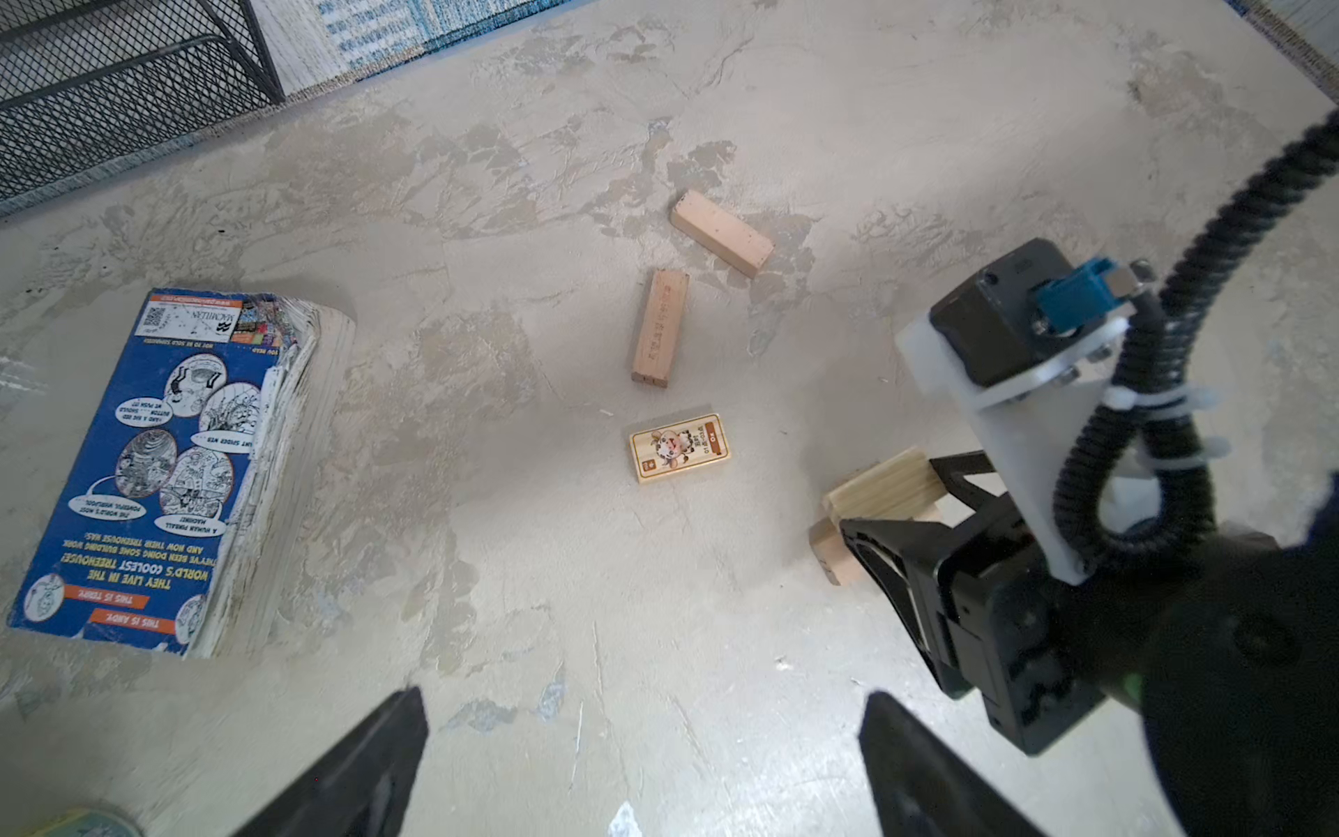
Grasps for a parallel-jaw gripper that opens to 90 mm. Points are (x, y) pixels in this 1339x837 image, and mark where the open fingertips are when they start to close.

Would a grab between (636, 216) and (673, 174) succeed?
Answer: No

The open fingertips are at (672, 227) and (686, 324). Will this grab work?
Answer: No

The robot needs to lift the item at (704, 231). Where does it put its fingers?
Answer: [[719, 197], [736, 292]]

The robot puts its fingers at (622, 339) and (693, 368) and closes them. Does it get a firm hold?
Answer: Yes

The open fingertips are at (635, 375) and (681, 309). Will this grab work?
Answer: No

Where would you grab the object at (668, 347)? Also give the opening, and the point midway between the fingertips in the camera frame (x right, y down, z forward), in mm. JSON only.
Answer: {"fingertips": [[630, 322], [693, 338]], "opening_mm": 46, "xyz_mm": [13, -47, 326]}

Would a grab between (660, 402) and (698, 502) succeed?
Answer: Yes

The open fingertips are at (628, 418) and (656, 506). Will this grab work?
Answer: Yes

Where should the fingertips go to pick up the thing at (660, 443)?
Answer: [[669, 412], [689, 490]]

